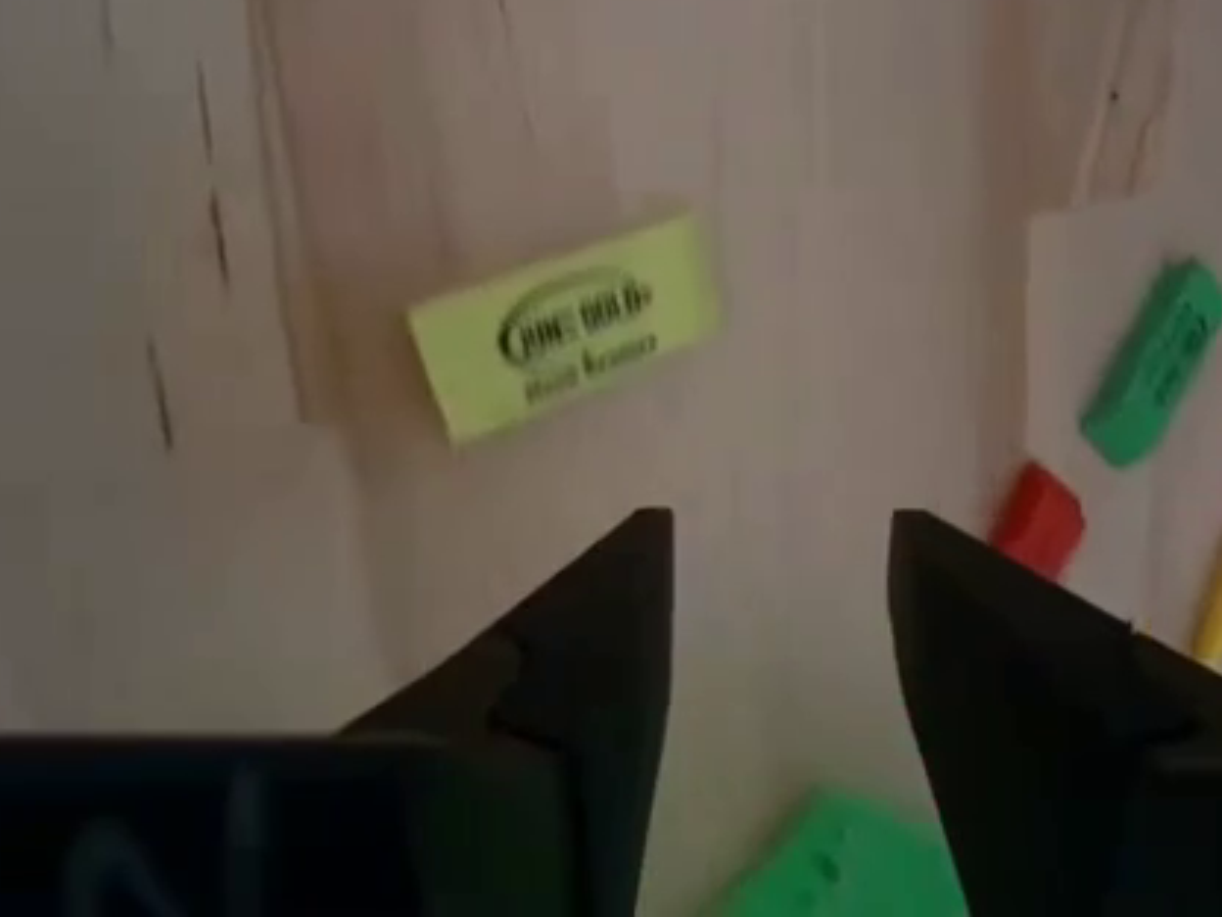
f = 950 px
### If the only one of the green eraser near (1185, 310) and the yellow eraser near (533, 339) left unmoved is the one nearest the lens, is the green eraser near (1185, 310) left unmoved?
no

### When painting this scene from back to front, would the green eraser near (1185, 310) be painted after the yellow eraser near (533, 339)?
no

### To narrow the gap between the green eraser near (1185, 310) and the yellow eraser near (533, 339) by nudging only the yellow eraser near (533, 339), which side of the yellow eraser near (533, 339) do you touch, left or right, in the camera's view?
left

### If someone pokes the right side of the yellow eraser near (533, 339) from the camera's perspective, does it slide farther or closer with respect to the green eraser near (1185, 310)?
farther

